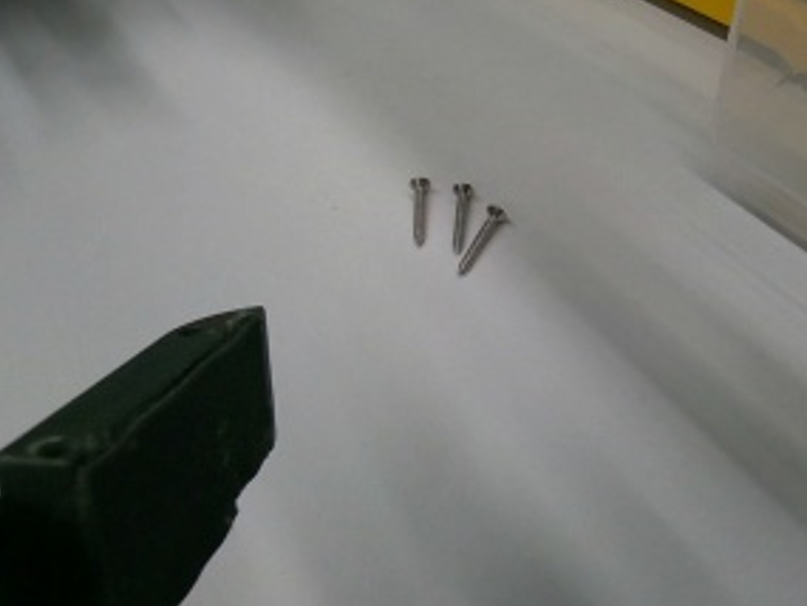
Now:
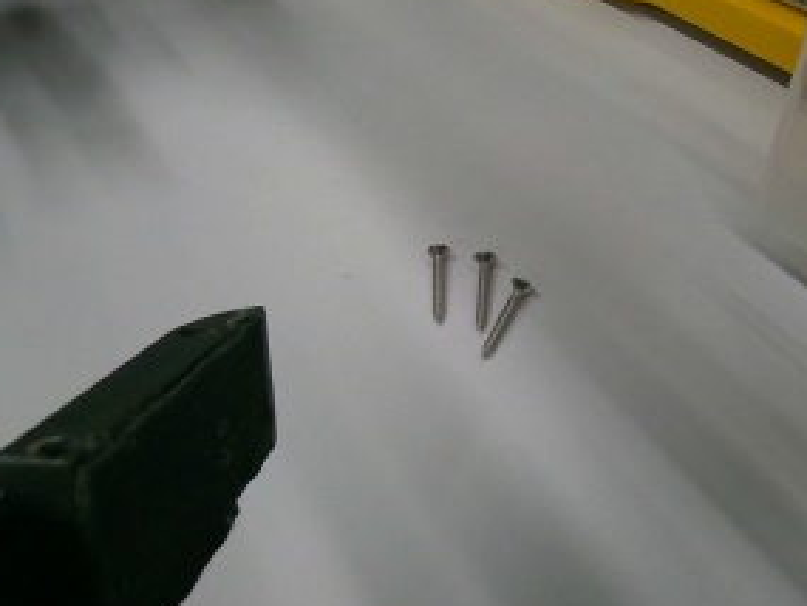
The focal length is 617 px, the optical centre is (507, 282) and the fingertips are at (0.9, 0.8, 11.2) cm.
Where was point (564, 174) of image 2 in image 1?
[538, 121]
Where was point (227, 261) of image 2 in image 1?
[223, 197]
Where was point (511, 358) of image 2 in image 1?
[485, 275]
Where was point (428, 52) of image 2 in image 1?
[417, 18]
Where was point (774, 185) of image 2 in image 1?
[722, 126]
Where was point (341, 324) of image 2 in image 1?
[327, 248]
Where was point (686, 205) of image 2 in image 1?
[649, 148]
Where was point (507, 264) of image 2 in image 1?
[483, 197]
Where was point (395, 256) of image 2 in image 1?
[378, 190]
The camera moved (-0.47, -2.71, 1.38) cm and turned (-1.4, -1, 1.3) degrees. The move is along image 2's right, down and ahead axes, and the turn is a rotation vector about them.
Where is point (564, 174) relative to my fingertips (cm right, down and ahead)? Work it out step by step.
Match in image 1: (538, 121)
Lens distortion: small
Corrected for the turn = (538, 121) rotated by (1.4, 1, -1.3) degrees = (545, 104)
Parallax in y = 104 - 174 = -70 px
Pixels from centre = 104 - 282 = -178 px
Depth = (focal length * move down - pixels from centre * move ahead) / parallax = (617 * (-2.71) - (-178) * 1.38) / (-70) = (-1672.07 - (-245.64)) / (-70) = -1426.43 / (-70) = 20.4 cm
Right of the camera = (x - centre x) * depth / focal length = (564 - 507) * 20.4 / 617 = 1.9 cm
Down from the camera = (y - centre y) * depth / focal length = (174 - 282) * 20.4 / 617 = -3.6 cm
Offset = (right, down, depth) - fingertips = (1.9, -3.6, 20.4) - (0.9, 0.8, 11.2) = (1.0, -4.4, 9.2) cm
Between the fingers? no
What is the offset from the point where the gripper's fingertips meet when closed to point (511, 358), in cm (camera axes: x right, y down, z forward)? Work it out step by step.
Match in image 1: (485, 275)
Lens distortion: small
Corrected for the turn = (485, 275) rotated by (1.4, 1, -1.3) degrees = (495, 260)
Parallax in y = 260 - 358 = -98 px
Pixels from centre = 260 - 282 = -22 px
Depth = (focal length * move down - pixels from centre * move ahead) / parallax = (617 * (-2.71) - (-22) * 1.38) / (-98) = (-1672.07 - (-30.36)) / (-98) = -1641.71 / (-98) = 16.8 cm
Right of the camera = (x - centre x) * depth / focal length = (511 - 507) * 16.8 / 617 = 0.1 cm
Down from the camera = (y - centre y) * depth / focal length = (358 - 282) * 16.8 / 617 = 2.1 cm
Offset = (right, down, depth) - fingertips = (0.1, 2.1, 16.8) - (0.9, 0.8, 11.2) = (-0.8, 1.3, 5.6) cm
Between the fingers? no
